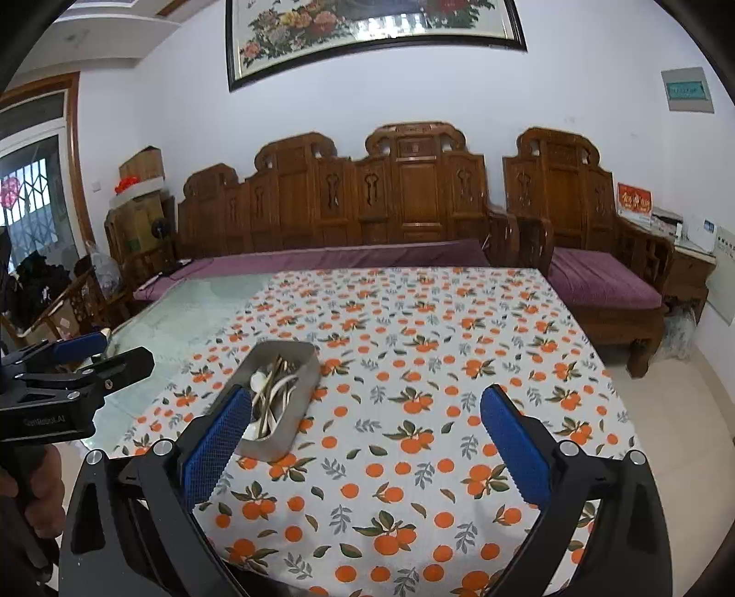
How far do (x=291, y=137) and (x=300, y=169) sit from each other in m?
0.211

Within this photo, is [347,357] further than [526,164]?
No

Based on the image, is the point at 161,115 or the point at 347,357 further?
the point at 161,115

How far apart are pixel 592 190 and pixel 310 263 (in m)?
1.575

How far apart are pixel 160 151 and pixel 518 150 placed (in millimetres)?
2564

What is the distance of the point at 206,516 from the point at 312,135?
1672mm

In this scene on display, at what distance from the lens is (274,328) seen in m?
0.630

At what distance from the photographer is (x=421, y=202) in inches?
53.32

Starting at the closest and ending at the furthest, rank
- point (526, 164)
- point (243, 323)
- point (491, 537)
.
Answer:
1. point (491, 537)
2. point (243, 323)
3. point (526, 164)

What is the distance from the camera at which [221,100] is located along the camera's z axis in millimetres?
1334

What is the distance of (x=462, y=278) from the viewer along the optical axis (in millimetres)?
748

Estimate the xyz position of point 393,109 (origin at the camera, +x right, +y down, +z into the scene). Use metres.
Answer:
(0.146, -1.065, 1.221)

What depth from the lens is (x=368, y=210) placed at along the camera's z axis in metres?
1.432

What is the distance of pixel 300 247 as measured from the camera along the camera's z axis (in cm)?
158.3

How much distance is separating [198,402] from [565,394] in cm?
62.5

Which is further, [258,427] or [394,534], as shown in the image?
[258,427]

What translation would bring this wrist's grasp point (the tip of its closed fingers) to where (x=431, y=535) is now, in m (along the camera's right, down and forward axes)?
(0.069, 0.202, 0.094)

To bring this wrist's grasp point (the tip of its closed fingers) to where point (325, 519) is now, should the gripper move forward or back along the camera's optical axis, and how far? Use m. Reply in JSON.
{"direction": "forward", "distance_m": 0.125}

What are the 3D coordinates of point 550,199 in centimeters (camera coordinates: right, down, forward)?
(96.2, -58.0, 116.6)

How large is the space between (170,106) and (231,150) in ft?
2.797

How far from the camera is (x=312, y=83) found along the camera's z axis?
1.218m

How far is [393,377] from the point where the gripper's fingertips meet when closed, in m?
0.337

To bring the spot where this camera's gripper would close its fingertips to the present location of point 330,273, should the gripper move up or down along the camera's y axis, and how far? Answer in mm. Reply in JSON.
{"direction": "up", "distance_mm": 149}

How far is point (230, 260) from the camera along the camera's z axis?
1.601 m

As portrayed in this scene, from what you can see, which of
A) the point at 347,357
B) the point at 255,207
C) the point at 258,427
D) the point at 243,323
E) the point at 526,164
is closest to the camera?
the point at 258,427

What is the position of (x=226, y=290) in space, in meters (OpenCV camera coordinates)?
(-0.473, -0.065, 0.877)

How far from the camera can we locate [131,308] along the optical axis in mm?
1503
